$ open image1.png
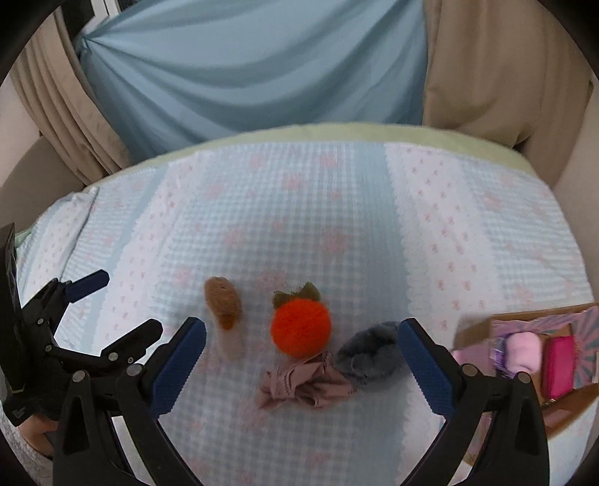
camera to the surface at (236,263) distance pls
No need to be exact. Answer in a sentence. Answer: From the lens, the surface at (236,263) is about 14 inches away.
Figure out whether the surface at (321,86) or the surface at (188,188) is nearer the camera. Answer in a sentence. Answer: Of the surface at (188,188) and the surface at (321,86), the lower depth value goes to the surface at (188,188).
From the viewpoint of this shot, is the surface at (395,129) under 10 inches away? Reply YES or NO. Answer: NO
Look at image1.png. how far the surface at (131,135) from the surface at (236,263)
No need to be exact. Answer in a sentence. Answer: The distance of the surface at (131,135) from the surface at (236,263) is about 38 inches.
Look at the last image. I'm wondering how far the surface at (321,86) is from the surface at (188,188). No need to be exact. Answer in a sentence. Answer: The surface at (188,188) and the surface at (321,86) sit about 21 inches from each other.
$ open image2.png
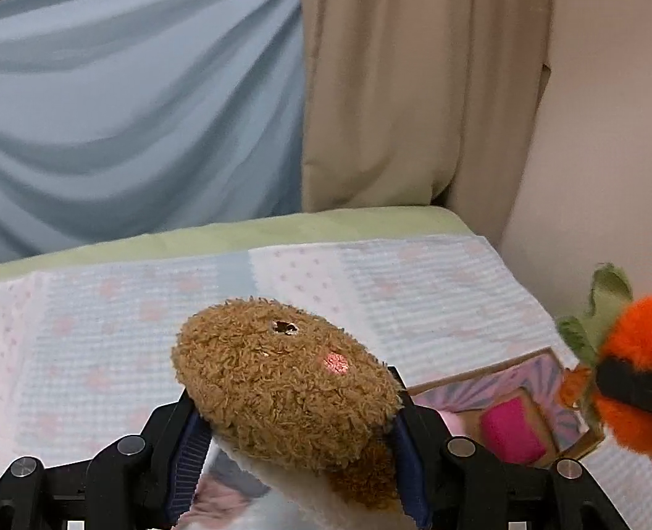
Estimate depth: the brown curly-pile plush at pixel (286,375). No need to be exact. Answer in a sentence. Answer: By my estimate, the brown curly-pile plush at pixel (286,375) is 4 inches from the camera.
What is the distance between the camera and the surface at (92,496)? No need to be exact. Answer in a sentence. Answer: The camera's distance to the surface at (92,496) comes out to 2 inches.
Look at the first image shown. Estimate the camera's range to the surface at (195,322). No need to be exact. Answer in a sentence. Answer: By my estimate, the surface at (195,322) is 4 inches from the camera.
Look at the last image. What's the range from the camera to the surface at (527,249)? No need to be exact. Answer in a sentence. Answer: The surface at (527,249) is at a depth of 36 inches.
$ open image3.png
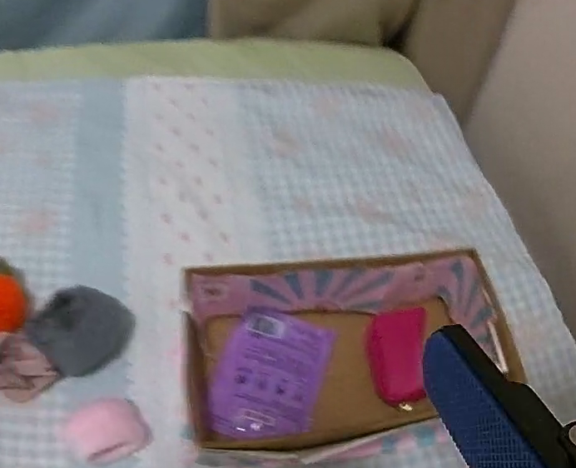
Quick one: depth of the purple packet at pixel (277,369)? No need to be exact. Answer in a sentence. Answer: The purple packet at pixel (277,369) is at a depth of 20 inches.
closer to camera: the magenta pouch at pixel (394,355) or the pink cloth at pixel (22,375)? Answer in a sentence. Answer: Of the magenta pouch at pixel (394,355) and the pink cloth at pixel (22,375), the lower depth value goes to the pink cloth.
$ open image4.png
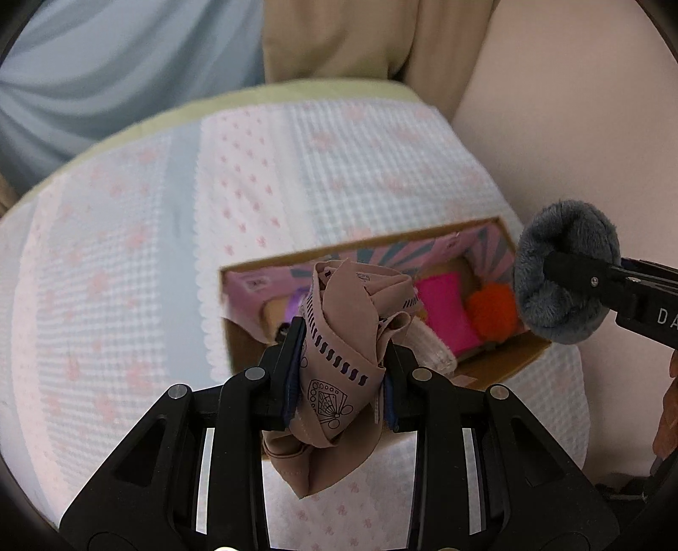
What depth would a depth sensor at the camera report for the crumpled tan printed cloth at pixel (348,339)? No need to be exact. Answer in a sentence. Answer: From where the picture was taken, the crumpled tan printed cloth at pixel (348,339) is about 4 inches away.
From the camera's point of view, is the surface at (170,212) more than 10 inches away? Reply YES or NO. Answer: YES
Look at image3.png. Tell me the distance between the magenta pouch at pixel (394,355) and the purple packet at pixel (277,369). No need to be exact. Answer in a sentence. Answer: A straight line from the magenta pouch at pixel (394,355) to the purple packet at pixel (277,369) would be 5 inches long.
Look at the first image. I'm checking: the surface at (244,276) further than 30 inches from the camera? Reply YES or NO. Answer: NO
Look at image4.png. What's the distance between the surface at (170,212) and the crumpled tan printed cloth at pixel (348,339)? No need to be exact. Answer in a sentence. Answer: From the surface at (170,212) to the crumpled tan printed cloth at pixel (348,339) it is 19 inches.
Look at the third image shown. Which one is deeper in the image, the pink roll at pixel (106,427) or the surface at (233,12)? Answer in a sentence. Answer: Of the pair the surface at (233,12) and the pink roll at pixel (106,427), the one farther out is the surface at (233,12).
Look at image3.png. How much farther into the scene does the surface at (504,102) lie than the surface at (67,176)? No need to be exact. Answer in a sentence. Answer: Taking the surface at (67,176) as the reference, the surface at (504,102) is farther away by 7 inches.
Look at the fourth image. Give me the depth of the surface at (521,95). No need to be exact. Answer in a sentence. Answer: Looking through the camera, the surface at (521,95) is about 15 inches away.
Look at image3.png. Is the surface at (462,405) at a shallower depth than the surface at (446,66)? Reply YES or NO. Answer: YES
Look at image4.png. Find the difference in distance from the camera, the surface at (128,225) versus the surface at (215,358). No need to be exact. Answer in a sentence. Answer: The offset in depth of the surface at (128,225) relative to the surface at (215,358) is 3 inches.
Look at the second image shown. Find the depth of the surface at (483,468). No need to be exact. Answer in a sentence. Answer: The distance between the lens and the surface at (483,468) is 3 inches.
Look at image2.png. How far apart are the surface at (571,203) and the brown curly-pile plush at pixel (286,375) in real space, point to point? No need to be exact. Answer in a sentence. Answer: From the surface at (571,203) to the brown curly-pile plush at pixel (286,375) it is 35 inches.
